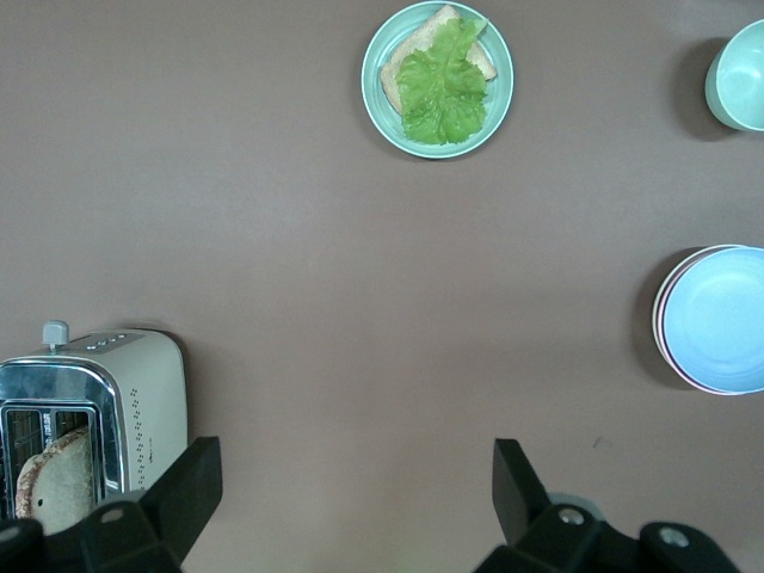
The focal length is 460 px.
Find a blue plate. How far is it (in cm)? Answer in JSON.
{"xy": [716, 320], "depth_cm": 64.0}
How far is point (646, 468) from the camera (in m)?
0.686
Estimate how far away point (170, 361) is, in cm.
61.5
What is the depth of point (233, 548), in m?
0.699
